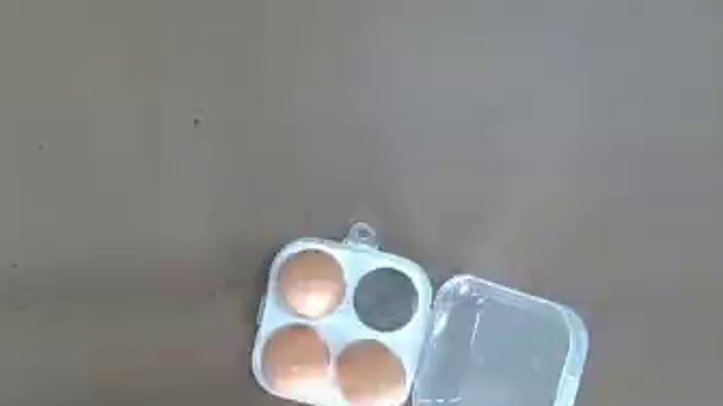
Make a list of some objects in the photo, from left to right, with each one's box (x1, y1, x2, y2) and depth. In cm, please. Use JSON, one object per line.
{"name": "brown egg", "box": [261, 324, 330, 400], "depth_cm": 49.6}
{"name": "brown egg", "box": [276, 248, 345, 320], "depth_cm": 50.8}

